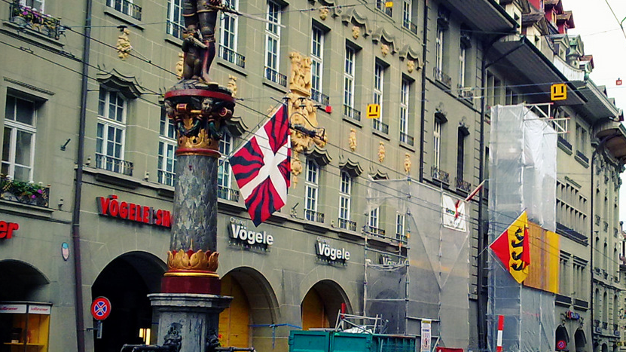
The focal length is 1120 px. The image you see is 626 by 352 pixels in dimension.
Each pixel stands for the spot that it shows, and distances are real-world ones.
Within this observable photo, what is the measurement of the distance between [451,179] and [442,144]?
4.74 ft

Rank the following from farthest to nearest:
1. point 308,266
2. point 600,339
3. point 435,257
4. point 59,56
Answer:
point 600,339
point 435,257
point 308,266
point 59,56

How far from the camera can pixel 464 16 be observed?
139 feet

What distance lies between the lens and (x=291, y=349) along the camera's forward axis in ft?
84.6

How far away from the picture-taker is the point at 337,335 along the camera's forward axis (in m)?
25.4

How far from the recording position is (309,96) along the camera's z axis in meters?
31.1

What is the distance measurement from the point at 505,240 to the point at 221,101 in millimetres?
28962

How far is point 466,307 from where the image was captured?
132 ft

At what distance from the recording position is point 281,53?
30104 millimetres

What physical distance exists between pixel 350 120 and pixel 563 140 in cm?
2638

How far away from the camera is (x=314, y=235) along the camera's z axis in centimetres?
3145

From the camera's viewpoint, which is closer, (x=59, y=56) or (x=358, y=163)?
(x=59, y=56)

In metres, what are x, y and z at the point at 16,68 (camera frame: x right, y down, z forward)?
(-5.47, -2.00, 21.44)

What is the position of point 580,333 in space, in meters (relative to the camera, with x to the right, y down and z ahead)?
(15.05, 8.90, 62.35)

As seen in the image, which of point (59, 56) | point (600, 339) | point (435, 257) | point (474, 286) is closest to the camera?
point (59, 56)

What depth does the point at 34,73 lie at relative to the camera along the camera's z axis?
21.9 meters

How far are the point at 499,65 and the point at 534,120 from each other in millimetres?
3228

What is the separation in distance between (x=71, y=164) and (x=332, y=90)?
1141cm

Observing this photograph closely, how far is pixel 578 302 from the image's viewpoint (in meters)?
60.4

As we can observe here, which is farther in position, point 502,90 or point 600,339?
point 600,339

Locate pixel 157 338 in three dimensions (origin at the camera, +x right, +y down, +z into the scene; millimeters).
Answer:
(-1630, 1704, 12066)

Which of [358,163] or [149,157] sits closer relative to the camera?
[149,157]

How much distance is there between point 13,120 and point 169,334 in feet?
36.4
